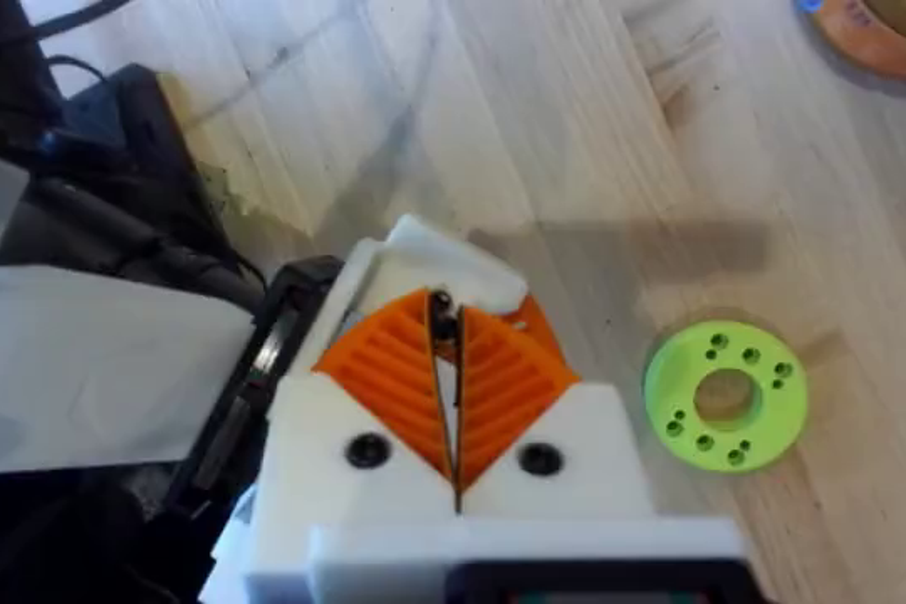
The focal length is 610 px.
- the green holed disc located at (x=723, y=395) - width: 3.5in
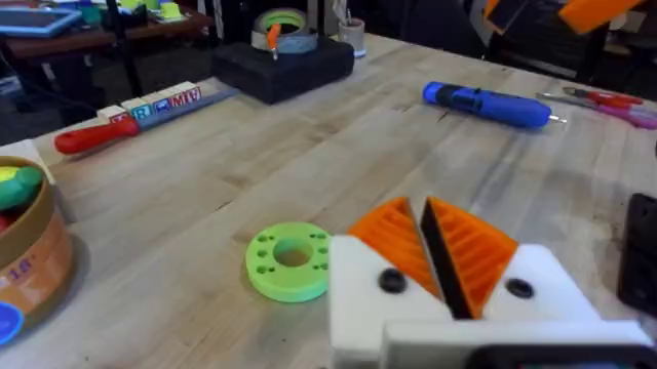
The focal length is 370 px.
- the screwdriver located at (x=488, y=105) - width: 1.8in
